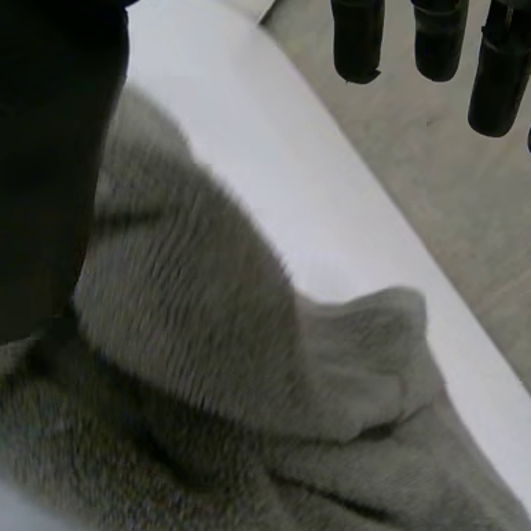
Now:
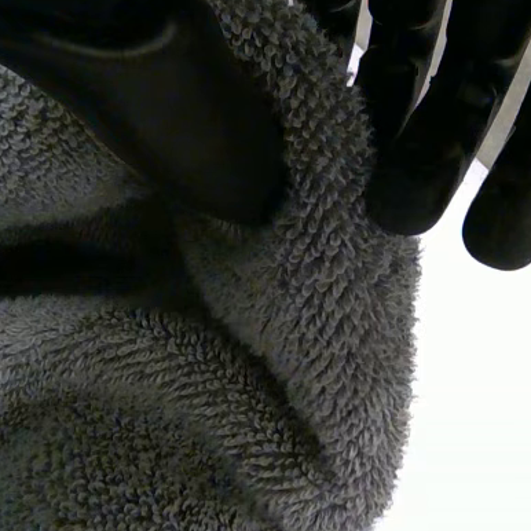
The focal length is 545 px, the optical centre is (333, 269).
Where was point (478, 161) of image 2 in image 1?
[505, 363]
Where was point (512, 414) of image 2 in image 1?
out of view
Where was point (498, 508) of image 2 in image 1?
out of view
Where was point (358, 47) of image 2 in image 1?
[390, 201]
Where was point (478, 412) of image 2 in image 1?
out of view
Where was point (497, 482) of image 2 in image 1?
out of view
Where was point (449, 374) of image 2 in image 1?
out of view
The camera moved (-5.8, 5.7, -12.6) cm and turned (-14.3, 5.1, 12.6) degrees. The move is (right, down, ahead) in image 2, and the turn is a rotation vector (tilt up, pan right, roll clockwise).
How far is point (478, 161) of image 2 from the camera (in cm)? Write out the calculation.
Match in image 1: (505, 363)
Lens distortion: small
Without the rotation = (505, 363) rotated by (14.3, -5.1, -12.6) degrees = (454, 193)
Disparity in y = 193 − 161 = 32 px
Pixels from centre = 193 − 269 = -76 px
Depth = (focal length × move down − pixels from centre × move ahead) ÷ disparity = (545 × 5.7 − (-76) × (-12.6)) ÷ 32 = (3106.5 − 957.6) ÷ 32 = 2148.9 ÷ 32 = 67.2 cm
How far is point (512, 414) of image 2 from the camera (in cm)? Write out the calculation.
Match in image 1: out of view, so can't triangulate
Depth by eye ≈ 41.4 cm
